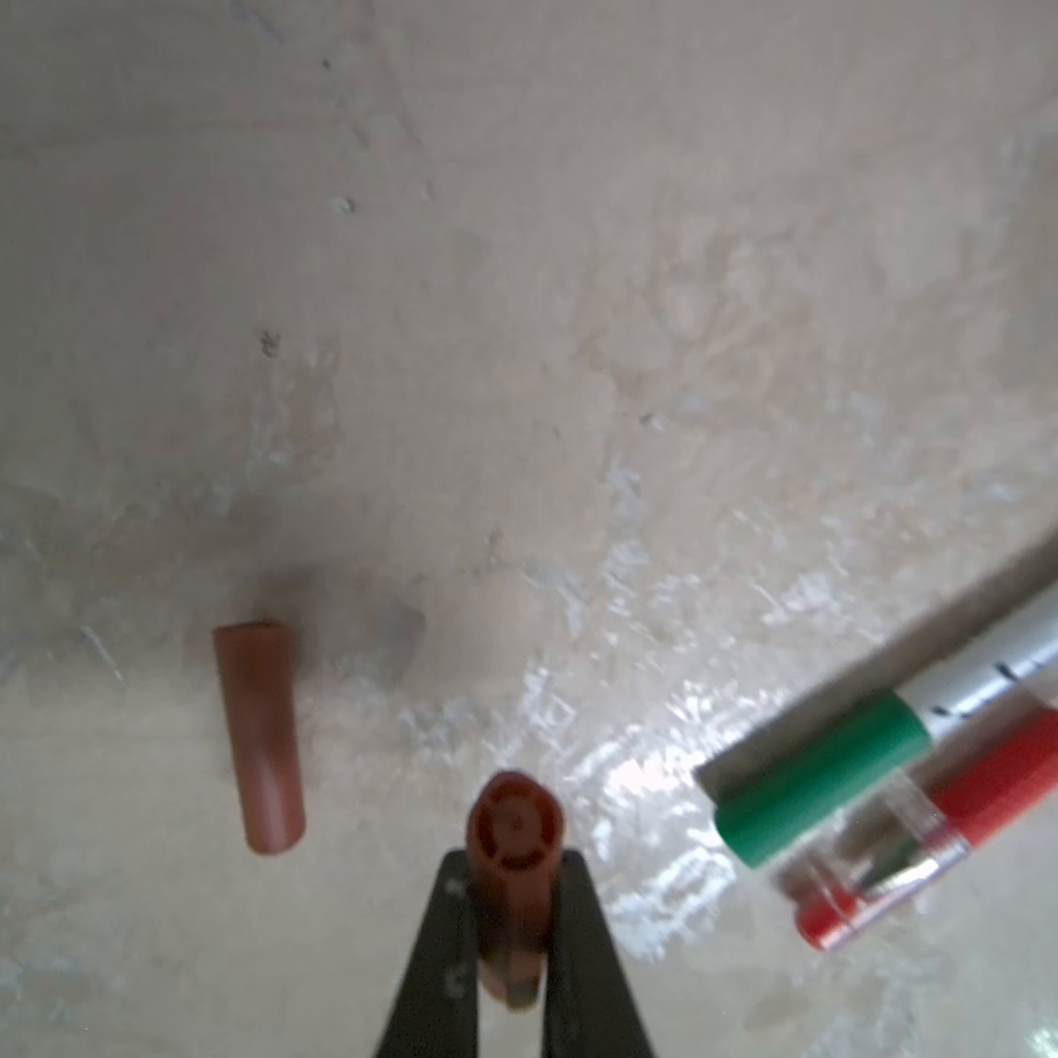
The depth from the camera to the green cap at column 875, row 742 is 12 centimeters.
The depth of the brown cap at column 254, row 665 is 11 centimeters.
